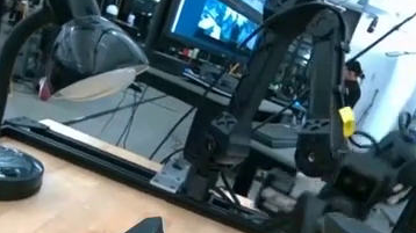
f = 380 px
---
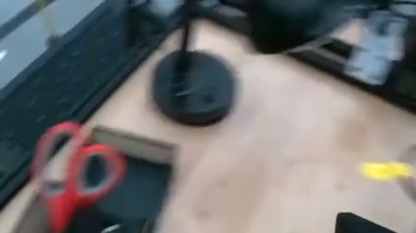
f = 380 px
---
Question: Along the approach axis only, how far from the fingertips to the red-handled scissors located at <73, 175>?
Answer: 22.8 centimeters along the approach axis.

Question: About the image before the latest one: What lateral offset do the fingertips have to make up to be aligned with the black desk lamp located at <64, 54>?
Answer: Roughly 17.6 centimeters to the left for the black desk lamp located at <64, 54>.

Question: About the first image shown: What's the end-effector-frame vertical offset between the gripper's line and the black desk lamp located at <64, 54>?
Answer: A correction of 2.5 centimeters up.

